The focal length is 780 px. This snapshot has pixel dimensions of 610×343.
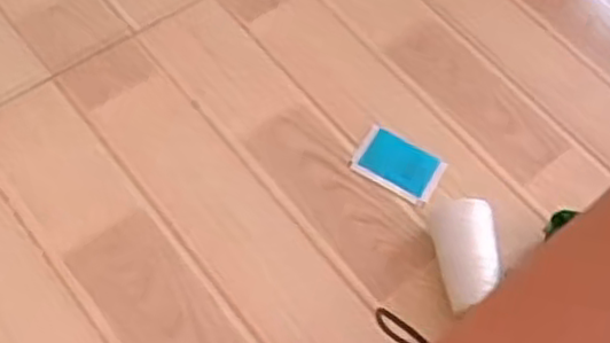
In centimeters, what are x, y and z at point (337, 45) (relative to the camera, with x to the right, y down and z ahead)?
(3.7, -14.2, 86.9)

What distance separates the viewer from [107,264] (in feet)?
2.388

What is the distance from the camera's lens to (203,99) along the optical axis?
828mm

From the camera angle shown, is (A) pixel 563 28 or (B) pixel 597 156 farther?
(A) pixel 563 28

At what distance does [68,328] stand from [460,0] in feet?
1.783

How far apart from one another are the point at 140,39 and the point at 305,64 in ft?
0.597

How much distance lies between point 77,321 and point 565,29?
1.969 feet

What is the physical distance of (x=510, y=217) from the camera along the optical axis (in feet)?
2.567

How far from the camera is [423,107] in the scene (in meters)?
0.828

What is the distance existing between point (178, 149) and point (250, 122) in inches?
3.13

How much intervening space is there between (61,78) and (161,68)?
0.335 ft

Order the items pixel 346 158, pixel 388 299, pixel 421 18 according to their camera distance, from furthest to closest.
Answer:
pixel 421 18 > pixel 346 158 > pixel 388 299

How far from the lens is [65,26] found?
85.2 centimetres

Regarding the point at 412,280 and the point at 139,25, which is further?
the point at 139,25

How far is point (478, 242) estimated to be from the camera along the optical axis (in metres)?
0.702

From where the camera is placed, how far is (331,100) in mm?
833

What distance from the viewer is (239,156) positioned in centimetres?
79.3

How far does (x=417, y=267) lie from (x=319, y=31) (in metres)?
0.298

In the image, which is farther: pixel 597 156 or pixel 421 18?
pixel 421 18

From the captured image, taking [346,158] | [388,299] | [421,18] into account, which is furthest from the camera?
[421,18]

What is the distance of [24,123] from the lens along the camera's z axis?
0.789 meters

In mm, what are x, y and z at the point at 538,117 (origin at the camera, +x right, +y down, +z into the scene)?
(248, -57, 817)

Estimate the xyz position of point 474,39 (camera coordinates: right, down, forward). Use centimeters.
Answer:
(18.8, -14.6, 85.3)
